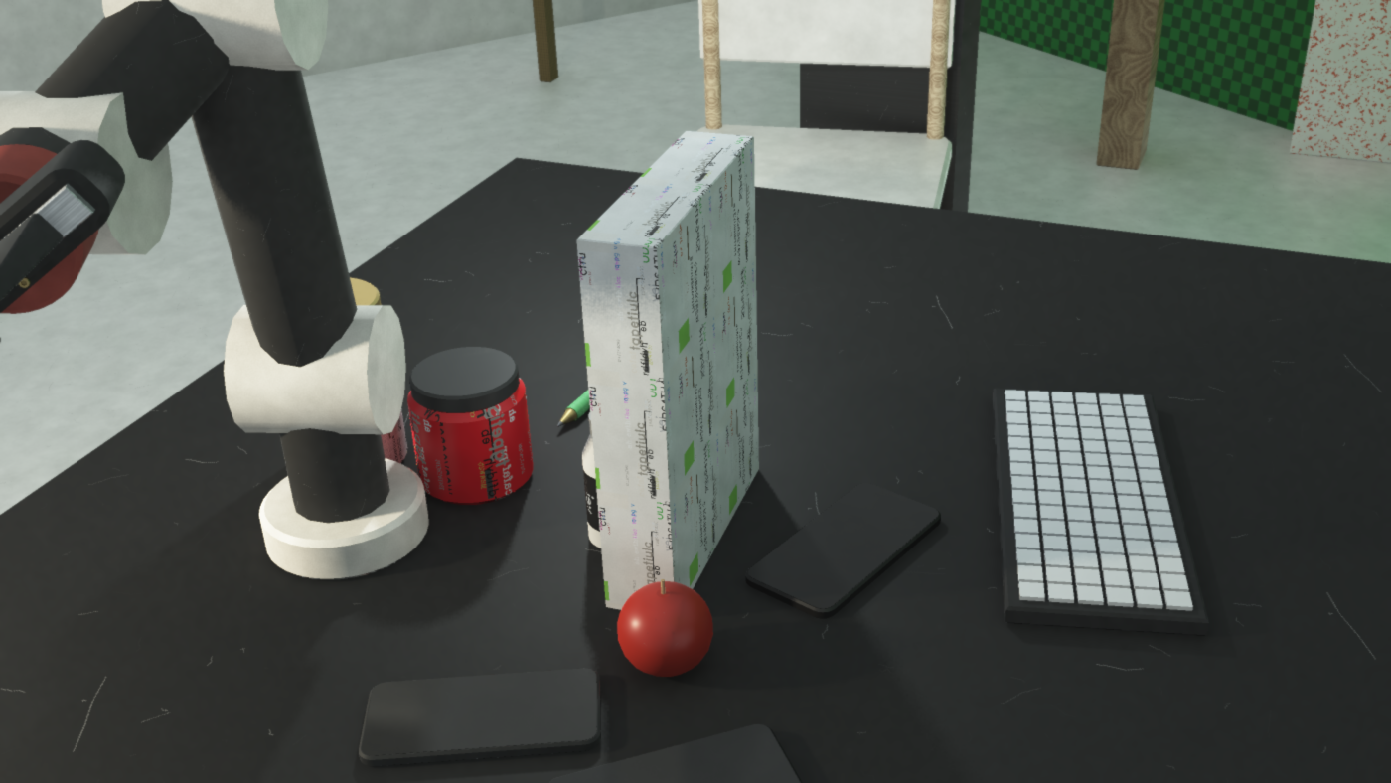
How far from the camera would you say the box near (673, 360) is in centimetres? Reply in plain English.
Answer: Depth: 90.8 cm.
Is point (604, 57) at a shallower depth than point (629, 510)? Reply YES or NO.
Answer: NO
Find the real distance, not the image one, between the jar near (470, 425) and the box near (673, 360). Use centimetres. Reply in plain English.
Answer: That's roughly 23.3 cm.
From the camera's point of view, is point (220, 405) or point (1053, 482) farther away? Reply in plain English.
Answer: I think point (220, 405).
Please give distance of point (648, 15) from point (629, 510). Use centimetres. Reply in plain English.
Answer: 418.7 cm or so.
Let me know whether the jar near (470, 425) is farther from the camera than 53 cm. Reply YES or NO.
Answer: YES
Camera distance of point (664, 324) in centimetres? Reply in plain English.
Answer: It's 88.3 cm away.
